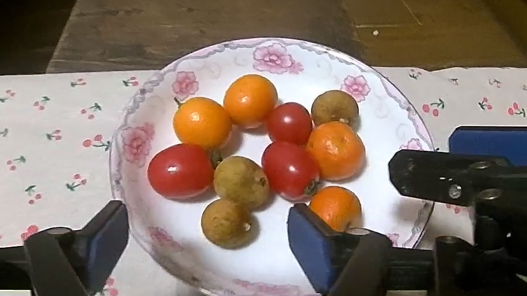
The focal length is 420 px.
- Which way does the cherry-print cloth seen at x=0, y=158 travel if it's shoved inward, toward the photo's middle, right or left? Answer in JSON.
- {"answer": "right"}
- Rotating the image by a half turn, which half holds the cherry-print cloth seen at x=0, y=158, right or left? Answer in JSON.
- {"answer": "right"}
